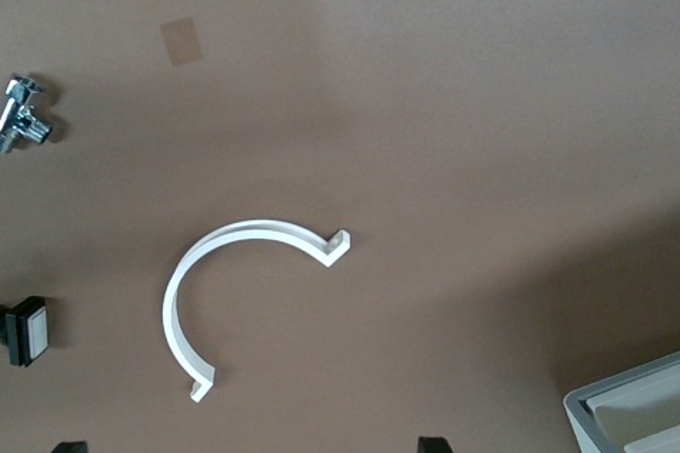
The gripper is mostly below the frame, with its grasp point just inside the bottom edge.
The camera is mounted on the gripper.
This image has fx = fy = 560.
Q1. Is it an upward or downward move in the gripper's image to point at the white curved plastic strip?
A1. up

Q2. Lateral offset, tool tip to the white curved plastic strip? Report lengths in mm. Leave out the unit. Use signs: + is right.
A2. +37

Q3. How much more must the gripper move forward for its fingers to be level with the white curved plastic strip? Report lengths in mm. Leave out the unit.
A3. 281

